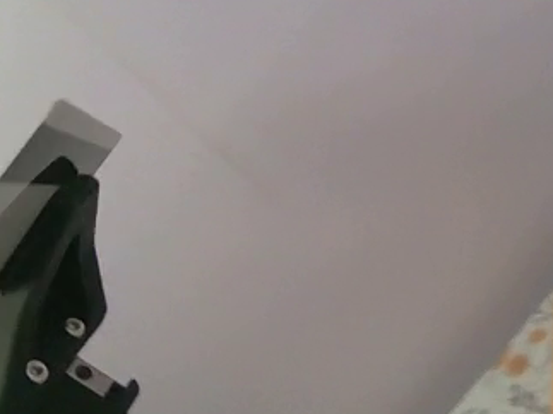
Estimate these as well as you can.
Question: point x=208, y=33 or point x=105, y=385 nearer to camera
Answer in JSON.
Answer: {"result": "point x=105, y=385"}

Question: how far is point x=105, y=385 from point x=404, y=248 in real life
(Unit: centimeters) Answer in JSON.
Answer: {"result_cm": 55.8}

Question: What is the distance between point x=545, y=348 and point x=278, y=276, measured point to point (centimeters)? Answer in JSON.
Answer: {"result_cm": 28.8}

Question: Is point x=505, y=366 less than 100 cm from the camera? Answer in JSON.
Answer: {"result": true}

Question: dist point x=86, y=177 to point x=208, y=33 (centimeters)? Answer in JSON.
Answer: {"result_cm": 51.4}

Question: point x=86, y=177 or point x=278, y=276 nearer to camera
Answer in JSON.
Answer: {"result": "point x=86, y=177"}

Question: Give the depth of point x=545, y=348 relative to the camera. (Unit: centimeters) Answer in JSON.
Answer: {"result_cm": 73.7}

Question: Estimate the distance from the camera to point x=404, y=248. (Unit: centimeters) Answer in JSON.
Answer: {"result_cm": 77.3}

